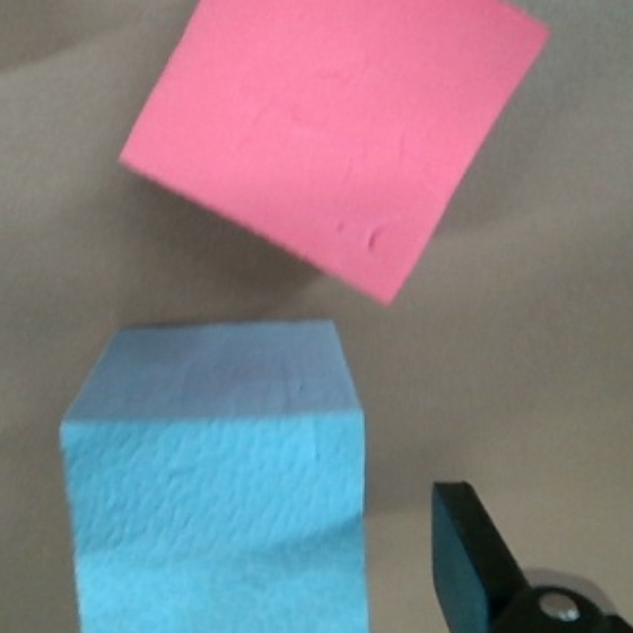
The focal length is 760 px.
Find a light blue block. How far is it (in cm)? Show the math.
Pixel: (212, 439)
Endpoints: (71, 507), (361, 498)
Size in the image = √((361 − 71)² + (507 − 498)²) = 290 px
Real size ≈ 5.8 cm
Depth = focal length × real size / size in the image = 760 × 5.8 / 290 = 15.2 cm
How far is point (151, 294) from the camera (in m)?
0.204
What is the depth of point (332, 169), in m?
0.141
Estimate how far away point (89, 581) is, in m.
0.151
